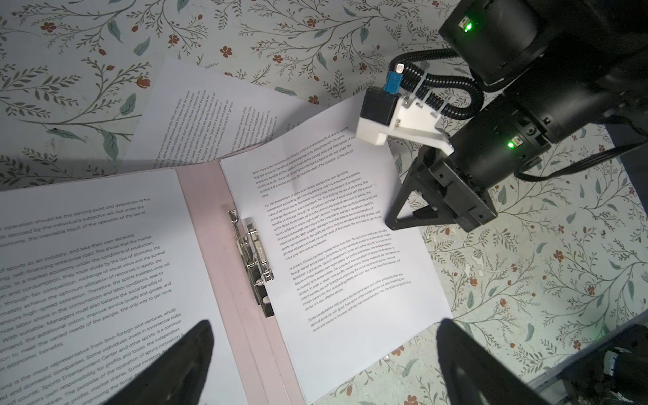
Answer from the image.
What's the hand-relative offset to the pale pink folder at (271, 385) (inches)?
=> 2.4 in to the left, then 8.3 in down, then 3.4 in forward.
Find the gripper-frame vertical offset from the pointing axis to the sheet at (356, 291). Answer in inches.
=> 5.8 in down.
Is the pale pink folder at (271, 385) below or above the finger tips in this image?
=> Below.
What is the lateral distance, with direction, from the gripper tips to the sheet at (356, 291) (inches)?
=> 1.8 in to the right.
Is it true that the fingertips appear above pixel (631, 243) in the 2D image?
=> No.
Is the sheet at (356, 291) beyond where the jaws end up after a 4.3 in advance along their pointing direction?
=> Yes.
